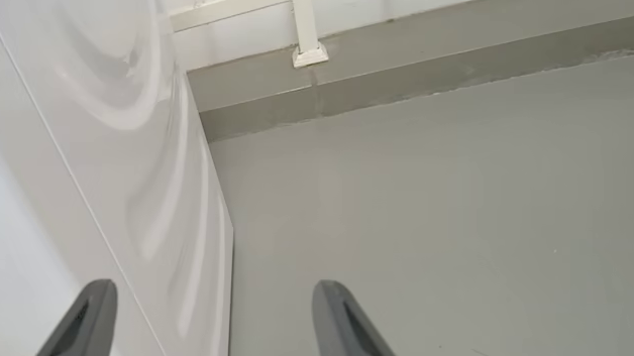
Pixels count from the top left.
The distance from the camera to the spot at x=58, y=237 is 24.3cm.
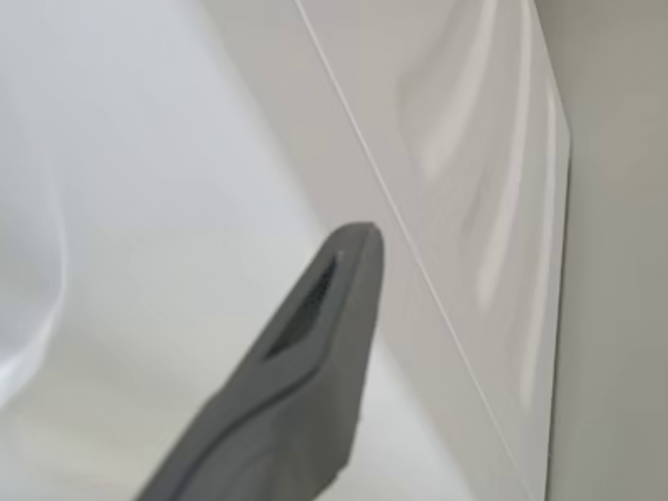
The distance from the camera to the spot at x=191, y=381 is 38.5cm.
